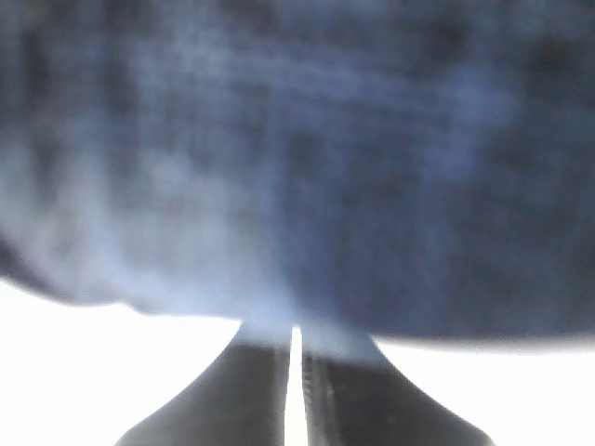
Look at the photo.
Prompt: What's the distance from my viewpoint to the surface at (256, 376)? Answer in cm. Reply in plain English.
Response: The distance between the lens and the surface at (256, 376) is 7.2 cm.

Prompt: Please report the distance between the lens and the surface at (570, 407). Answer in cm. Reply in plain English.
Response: Along the camera's viewing axis, the surface at (570, 407) is 14.1 cm out.

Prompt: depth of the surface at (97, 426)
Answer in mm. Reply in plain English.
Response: Looking through the camera, the surface at (97, 426) is about 225 mm away.

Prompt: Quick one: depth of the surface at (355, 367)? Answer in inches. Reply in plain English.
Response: From where the picture was taken, the surface at (355, 367) is about 3.0 in away.

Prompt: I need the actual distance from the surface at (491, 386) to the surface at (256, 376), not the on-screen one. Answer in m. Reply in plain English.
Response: The estimated distance from the surface at (256, 376) to the surface at (491, 386) is 0.110 m.

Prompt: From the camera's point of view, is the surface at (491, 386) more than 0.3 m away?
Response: no

